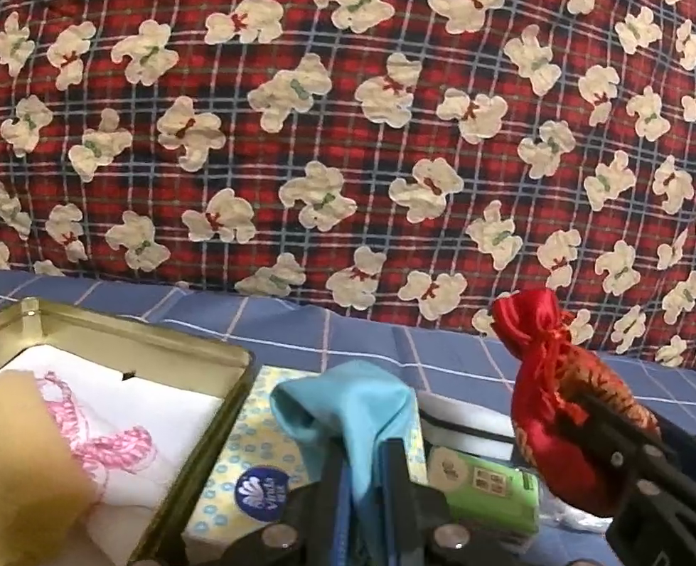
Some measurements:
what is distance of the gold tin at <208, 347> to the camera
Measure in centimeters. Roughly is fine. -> roughly 26 cm
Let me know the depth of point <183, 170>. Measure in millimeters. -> roughly 408 mm
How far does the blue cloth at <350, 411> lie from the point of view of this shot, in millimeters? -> roughly 110 mm
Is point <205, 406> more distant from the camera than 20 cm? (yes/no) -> yes
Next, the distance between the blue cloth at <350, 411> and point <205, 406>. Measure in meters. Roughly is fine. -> roughly 0.18 m
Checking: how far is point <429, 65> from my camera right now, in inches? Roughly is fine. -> roughly 15 in
